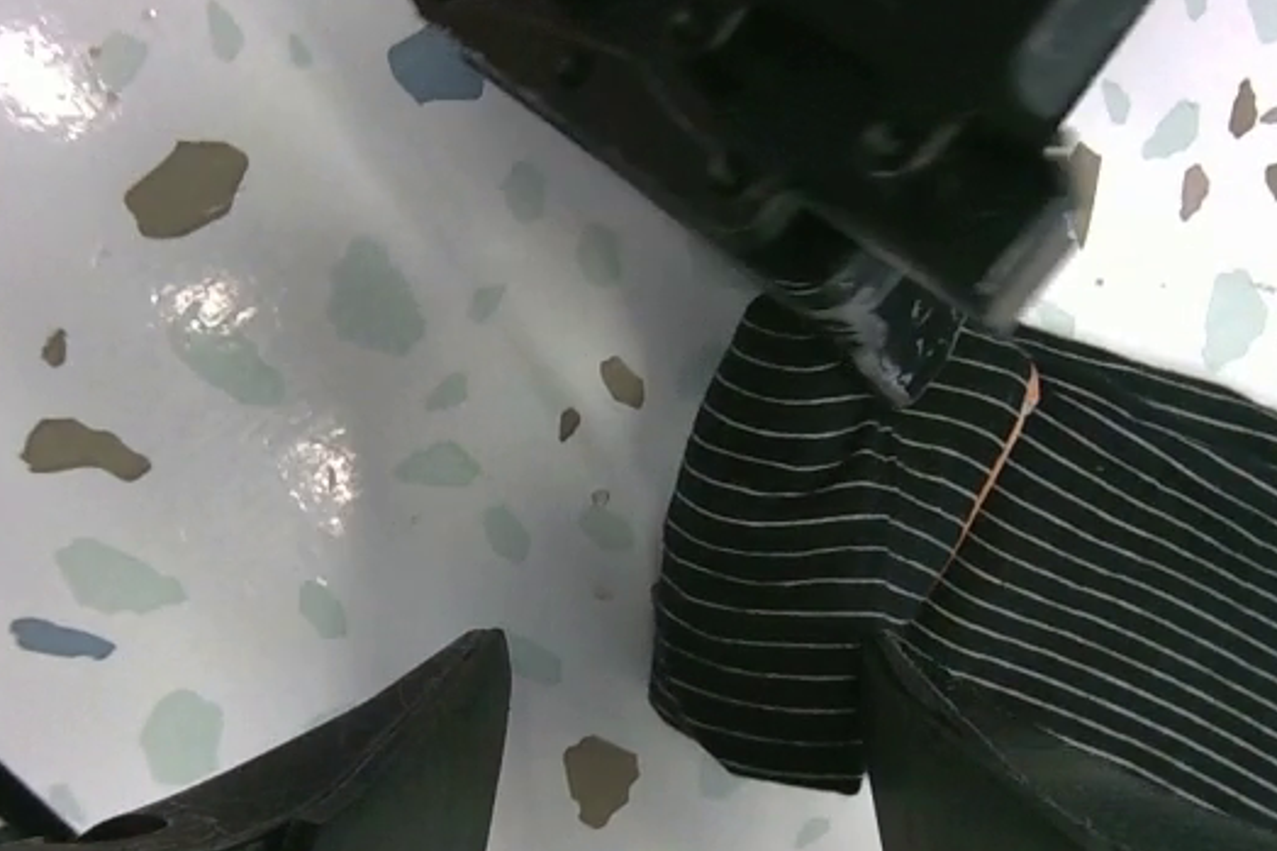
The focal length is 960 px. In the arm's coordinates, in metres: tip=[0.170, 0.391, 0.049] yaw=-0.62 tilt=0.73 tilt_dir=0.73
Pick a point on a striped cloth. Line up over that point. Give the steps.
Striped cloth: pixel (1173, 571)
Spot straight below the gripper: (662, 628)
Gap right in the image ≈ 0.101 m
Gap up in the image ≈ 0.005 m
Image right, in the arm's axes = (cos(yaw), sin(yaw)) = (cos(-0.62), sin(-0.62)) = (0.814, -0.581)
Image up, in the arm's axes = (-sin(yaw), cos(yaw)) = (0.581, 0.814)
Move = gap right * image right + gap up * image up = 0.101 * (0.814, -0.581) + 0.005 * (0.581, 0.814) = (0.085, -0.055) m
New position = tip + move = (0.170, 0.391) + (0.085, -0.055) = (0.255, 0.336) m
Length of the move = sqrt(0.085^2 + (-0.055)^2) = 0.101 m
Lined up already (within 0.02 m)? 0.101 >= 0.02, so no
